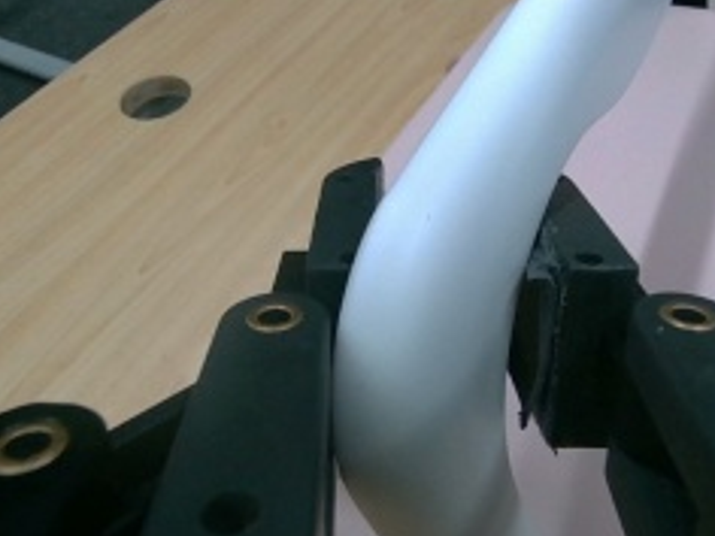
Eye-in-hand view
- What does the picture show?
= A smooth, curved white object sits between the black jaws of a gripper, above a light wood-grain surface and a pale pink one.
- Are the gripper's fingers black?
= Yes, they're black.
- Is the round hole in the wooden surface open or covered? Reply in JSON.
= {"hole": "open"}
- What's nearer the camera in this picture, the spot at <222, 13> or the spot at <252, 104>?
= spot at <252, 104>
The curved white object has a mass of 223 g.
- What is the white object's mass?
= 223 g
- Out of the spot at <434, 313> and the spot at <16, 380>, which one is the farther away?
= spot at <16, 380>
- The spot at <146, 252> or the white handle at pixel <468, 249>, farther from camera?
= spot at <146, 252>
